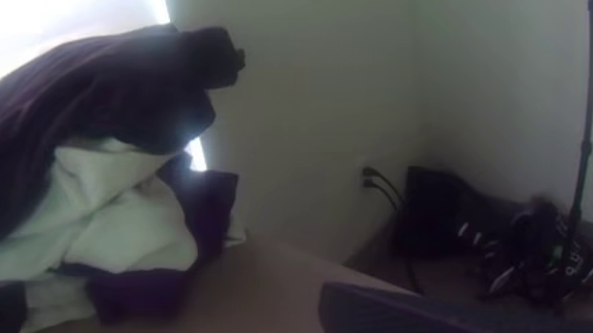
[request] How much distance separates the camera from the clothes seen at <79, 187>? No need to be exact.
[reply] 22 cm
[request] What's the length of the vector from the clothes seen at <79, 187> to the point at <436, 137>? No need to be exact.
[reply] 153 cm
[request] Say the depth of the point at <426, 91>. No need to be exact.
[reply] 156 cm
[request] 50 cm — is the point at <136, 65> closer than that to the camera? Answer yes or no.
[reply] Yes
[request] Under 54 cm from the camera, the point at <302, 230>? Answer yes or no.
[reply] No
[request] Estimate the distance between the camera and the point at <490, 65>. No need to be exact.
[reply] 138 cm
